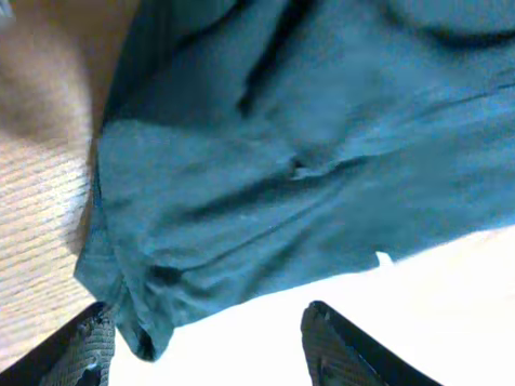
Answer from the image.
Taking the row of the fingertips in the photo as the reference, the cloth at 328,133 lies above it.
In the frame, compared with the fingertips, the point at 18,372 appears lower.
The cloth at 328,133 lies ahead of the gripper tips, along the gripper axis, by 5.9 cm.
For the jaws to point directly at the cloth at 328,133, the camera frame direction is up.
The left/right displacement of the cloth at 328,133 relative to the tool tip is 4.6 cm to the right.
